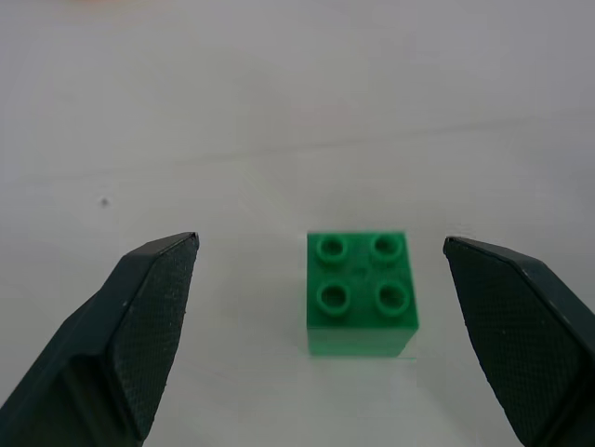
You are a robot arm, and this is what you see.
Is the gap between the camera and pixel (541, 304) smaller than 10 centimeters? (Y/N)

Y

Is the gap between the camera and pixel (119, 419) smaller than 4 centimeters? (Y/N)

N

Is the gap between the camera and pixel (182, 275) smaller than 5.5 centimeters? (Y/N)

N

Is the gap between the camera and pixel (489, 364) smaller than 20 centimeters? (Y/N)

Y

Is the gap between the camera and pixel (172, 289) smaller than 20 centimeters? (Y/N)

Y

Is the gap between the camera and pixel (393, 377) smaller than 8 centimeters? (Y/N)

N

